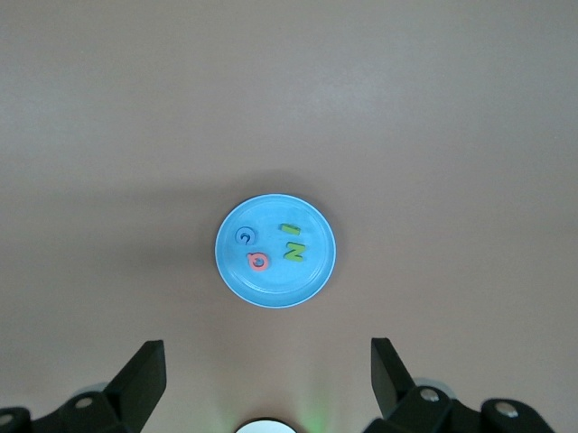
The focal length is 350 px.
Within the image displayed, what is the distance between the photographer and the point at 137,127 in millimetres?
547

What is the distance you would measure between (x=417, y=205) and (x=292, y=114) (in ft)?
0.838

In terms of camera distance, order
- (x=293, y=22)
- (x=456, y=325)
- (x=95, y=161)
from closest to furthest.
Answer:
(x=293, y=22) < (x=95, y=161) < (x=456, y=325)

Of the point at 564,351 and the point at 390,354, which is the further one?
the point at 564,351

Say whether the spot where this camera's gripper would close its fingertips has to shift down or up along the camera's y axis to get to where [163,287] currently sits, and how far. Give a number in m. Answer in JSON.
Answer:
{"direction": "down", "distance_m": 0.062}

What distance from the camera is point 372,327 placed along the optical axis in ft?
2.083

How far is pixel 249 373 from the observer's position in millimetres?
655

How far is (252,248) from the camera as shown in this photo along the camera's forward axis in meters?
0.592

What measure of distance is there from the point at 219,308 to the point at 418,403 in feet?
1.833

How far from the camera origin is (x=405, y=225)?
59.1 cm

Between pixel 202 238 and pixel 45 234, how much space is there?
0.873 feet

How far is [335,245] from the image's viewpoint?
569 mm

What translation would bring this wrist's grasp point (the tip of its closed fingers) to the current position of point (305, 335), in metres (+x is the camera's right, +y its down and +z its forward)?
(0.038, 0.154, 0.473)

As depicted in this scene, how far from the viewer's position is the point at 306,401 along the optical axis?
0.671m

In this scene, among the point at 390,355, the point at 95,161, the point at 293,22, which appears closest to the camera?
the point at 390,355

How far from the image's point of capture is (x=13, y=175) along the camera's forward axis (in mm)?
561

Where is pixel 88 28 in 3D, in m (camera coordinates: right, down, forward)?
(-0.300, -0.282, 0.513)

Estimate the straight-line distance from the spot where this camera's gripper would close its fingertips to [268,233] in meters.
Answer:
0.424

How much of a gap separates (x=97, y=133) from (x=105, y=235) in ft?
0.557

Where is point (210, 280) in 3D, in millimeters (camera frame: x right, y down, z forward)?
(-140, 108, 610)

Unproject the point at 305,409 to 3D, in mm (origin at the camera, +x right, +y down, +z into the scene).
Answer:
(29, 372, 675)

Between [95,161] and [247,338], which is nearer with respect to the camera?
[95,161]

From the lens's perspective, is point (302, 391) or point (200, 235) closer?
point (200, 235)

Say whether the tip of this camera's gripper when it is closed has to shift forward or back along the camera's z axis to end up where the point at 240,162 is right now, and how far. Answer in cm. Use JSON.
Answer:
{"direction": "forward", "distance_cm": 39.9}

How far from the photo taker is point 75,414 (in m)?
0.098

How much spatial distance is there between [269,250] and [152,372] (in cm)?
45.9

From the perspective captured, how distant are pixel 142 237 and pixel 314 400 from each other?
0.443m
